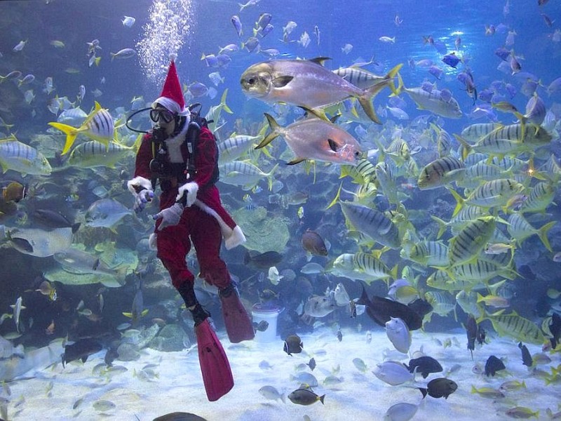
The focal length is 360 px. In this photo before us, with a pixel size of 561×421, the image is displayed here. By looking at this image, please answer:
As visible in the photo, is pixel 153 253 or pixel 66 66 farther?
pixel 66 66

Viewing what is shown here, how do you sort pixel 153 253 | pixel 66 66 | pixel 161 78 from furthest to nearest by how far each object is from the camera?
pixel 161 78 → pixel 66 66 → pixel 153 253

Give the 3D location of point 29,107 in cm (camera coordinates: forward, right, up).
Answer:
(1377, -963, 393)

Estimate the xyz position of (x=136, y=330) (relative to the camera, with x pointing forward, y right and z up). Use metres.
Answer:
(6.36, -2.55, -2.13)

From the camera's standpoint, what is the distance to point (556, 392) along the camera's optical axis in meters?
4.75

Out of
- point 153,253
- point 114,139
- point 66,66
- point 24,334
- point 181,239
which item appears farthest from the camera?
point 66,66

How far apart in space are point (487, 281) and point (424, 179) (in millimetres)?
3276

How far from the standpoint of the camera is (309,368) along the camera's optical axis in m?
5.75

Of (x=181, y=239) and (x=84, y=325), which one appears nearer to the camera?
(x=181, y=239)

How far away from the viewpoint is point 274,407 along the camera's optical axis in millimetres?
4164

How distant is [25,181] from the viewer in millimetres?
7484

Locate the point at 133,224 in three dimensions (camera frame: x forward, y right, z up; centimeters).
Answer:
(777, -317, -31)

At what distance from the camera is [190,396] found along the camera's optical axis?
15.0ft

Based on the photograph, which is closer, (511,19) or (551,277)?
(551,277)

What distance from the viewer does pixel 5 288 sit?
6324 millimetres

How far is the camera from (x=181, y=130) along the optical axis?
3.03 meters

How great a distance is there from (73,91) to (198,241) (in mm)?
17940

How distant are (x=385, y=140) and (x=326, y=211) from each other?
4048 millimetres

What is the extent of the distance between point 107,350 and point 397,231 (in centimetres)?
520

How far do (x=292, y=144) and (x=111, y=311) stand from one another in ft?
19.6

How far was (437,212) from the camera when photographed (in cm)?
977

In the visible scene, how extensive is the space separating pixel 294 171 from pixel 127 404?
7.60 metres

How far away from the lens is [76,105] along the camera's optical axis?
12.9 m
